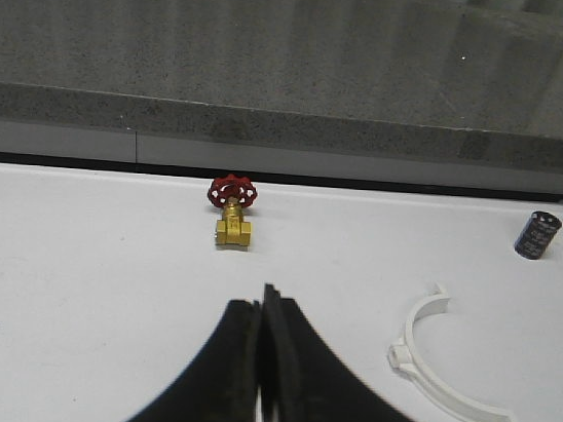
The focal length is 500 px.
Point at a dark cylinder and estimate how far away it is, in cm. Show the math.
Pixel: (542, 224)
Edges: (522, 256), (551, 213)
Size in pixels = √((551 − 522)² + (256 − 213)²) = 52 px
Physical size ≈ 5.3 cm
Distance = focal length × physical size ÷ size in pixels = 500 × 5.3 ÷ 52 = 51.0 cm
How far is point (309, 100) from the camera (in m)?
0.565
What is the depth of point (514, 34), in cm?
90.0
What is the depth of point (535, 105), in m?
0.636
